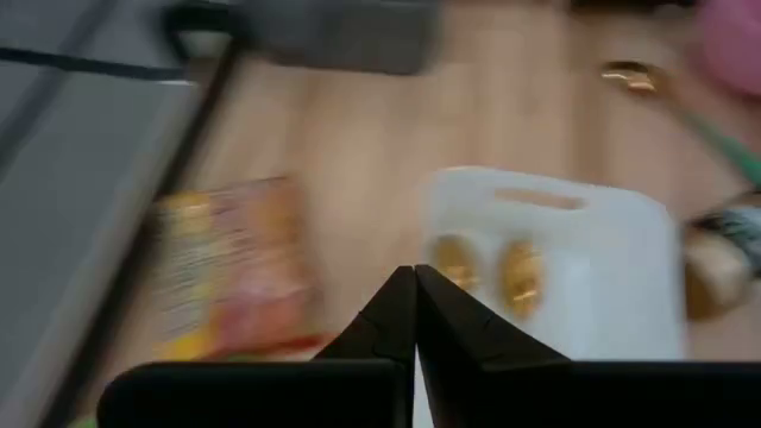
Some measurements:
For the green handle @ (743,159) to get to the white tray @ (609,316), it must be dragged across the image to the left.
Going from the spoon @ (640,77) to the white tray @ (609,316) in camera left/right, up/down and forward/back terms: 0.09 m left, 0.19 m down and 0.10 m back.
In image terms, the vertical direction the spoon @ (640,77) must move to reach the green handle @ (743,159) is down.
